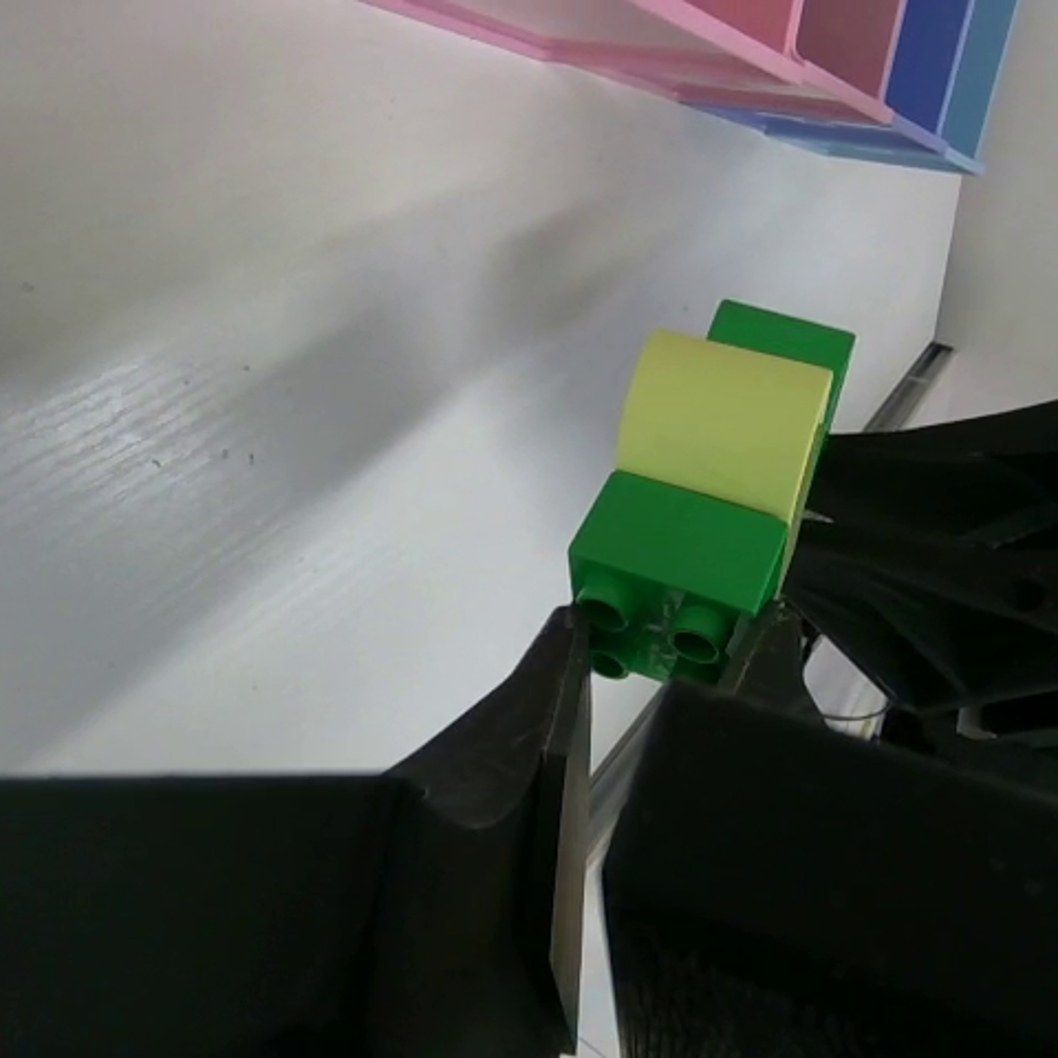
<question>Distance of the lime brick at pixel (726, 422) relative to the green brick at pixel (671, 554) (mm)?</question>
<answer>24 mm.</answer>
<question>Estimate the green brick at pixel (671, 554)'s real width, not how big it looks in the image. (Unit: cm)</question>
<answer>3.1 cm.</answer>
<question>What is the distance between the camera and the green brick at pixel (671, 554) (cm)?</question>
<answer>13.8 cm.</answer>
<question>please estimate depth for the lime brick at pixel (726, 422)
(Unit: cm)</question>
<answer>14.2 cm.</answer>
